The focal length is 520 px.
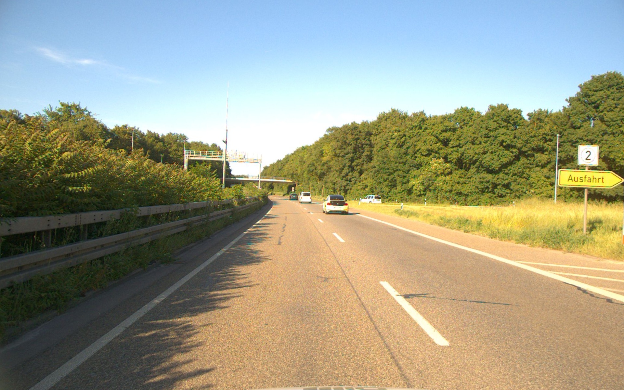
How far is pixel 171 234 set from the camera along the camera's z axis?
12739 mm

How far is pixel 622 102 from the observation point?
65.0 metres

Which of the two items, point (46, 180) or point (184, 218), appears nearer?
point (46, 180)

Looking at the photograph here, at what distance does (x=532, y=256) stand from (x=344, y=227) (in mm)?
11547

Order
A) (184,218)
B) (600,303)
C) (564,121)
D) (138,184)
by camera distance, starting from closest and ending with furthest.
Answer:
(600,303)
(138,184)
(184,218)
(564,121)

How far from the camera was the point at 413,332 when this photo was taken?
602 centimetres

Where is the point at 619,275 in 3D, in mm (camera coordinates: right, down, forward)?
(6177, 1621, 10728)

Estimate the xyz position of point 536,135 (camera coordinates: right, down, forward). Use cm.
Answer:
(3079, -755, 7383)

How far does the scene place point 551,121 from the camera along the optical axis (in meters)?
72.8

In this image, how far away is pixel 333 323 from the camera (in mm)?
6424

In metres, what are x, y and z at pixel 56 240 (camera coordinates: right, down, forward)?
(-4.02, 0.72, 8.10)

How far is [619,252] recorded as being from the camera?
42.6ft

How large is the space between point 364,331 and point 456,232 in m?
17.4

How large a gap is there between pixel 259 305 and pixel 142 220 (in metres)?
5.57

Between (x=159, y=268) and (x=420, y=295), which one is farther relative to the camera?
(x=159, y=268)

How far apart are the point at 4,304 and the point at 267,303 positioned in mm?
3348

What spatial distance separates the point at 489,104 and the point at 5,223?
78154 millimetres

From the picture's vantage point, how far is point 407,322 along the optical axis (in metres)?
6.56

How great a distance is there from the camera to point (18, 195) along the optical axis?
278 inches

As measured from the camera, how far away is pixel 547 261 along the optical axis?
12.7m

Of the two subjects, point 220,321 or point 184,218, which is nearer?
point 220,321

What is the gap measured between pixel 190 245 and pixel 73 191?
7.37m

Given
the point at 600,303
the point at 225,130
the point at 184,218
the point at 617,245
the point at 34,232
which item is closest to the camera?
the point at 34,232
